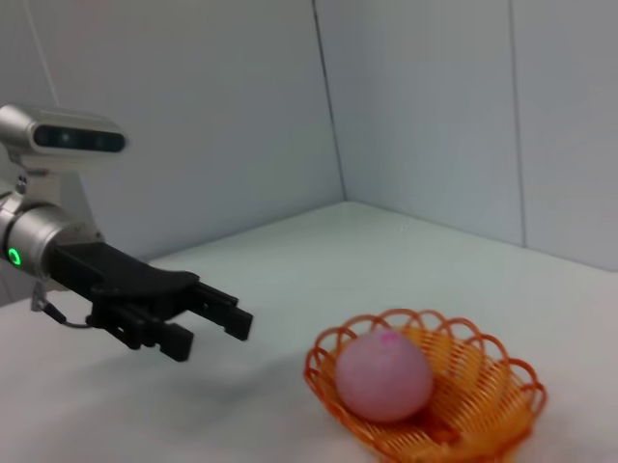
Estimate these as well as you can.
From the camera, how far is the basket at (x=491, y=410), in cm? 37.6 centimetres
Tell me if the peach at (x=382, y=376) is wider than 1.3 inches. yes
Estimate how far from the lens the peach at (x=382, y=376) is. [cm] 37.9 centimetres
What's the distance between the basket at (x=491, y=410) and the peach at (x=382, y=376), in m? 0.072 metres
